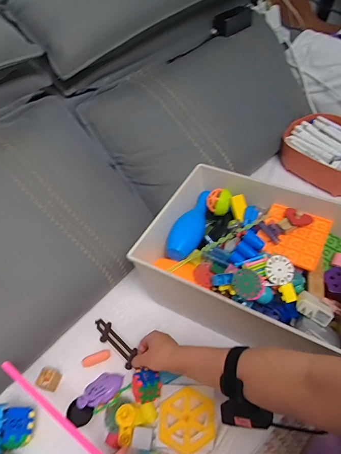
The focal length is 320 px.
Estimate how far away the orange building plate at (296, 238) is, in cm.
64.0
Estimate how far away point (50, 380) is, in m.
0.57
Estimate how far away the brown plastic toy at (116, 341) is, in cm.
61.3
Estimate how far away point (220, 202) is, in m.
0.69
